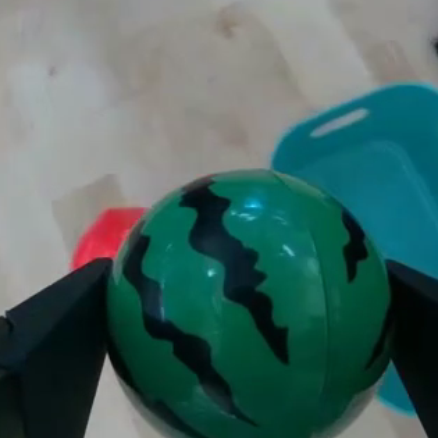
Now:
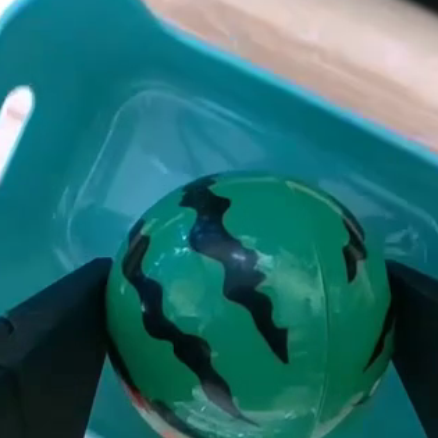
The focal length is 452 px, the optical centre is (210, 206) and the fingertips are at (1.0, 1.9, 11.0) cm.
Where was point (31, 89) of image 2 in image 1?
[367, 111]
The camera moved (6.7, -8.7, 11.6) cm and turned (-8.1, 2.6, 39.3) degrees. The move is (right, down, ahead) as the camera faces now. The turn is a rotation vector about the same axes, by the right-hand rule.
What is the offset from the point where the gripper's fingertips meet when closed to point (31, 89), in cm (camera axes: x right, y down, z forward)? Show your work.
In image 1: (367, 111)
Lens distortion: small
Corrected for the turn = (367, 111) rotated by (8.1, -2.6, -39.3) degrees = (233, -28)
Parallax in x = 233 - 31 = 202 px
Pixels from centre = 233 - 210 = 23 px
Depth = (focal length * move right - pixels from centre * move ahead) / parallax = (452 * 6.7 - 23 * 11.6) / 202 = (3028.4 - 266.8) / 202 = 2761.6 / 202 = 13.7 cm
Right of the camera = (x - centre x) * depth / focal length = (31 - 210) * 13.7 / 452 = -5.4 cm
Down from the camera = (y - centre y) * depth / focal length = (89 - 206) * 13.7 / 452 = -3.5 cm
Offset = (right, down, depth) - fingertips = (-5.4, -3.5, 13.7) - (1.0, 1.9, 11.0) = (-6.4, -5.4, 2.7) cm
Would the fingertips close on that exact spot? no
